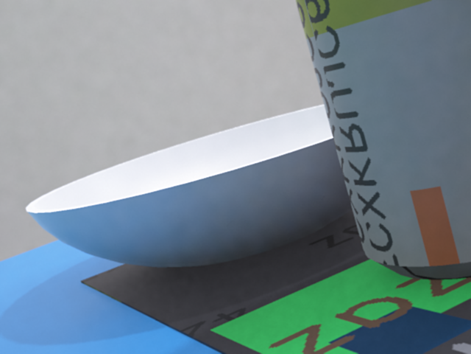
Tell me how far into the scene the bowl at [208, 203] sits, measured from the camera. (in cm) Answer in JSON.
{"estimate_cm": 23.9}

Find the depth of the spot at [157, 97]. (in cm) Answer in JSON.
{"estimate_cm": 308.8}

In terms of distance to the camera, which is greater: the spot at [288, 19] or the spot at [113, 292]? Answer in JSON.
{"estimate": "spot at [288, 19]"}

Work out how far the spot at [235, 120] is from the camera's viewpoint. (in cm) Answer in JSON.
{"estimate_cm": 310.2}

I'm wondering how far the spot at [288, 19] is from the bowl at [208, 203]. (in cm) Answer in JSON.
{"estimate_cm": 288.6}

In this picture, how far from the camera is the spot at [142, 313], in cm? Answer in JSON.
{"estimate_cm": 25.2}

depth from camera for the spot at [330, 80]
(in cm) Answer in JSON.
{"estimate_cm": 20.2}

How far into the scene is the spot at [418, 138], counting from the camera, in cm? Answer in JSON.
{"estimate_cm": 18.6}

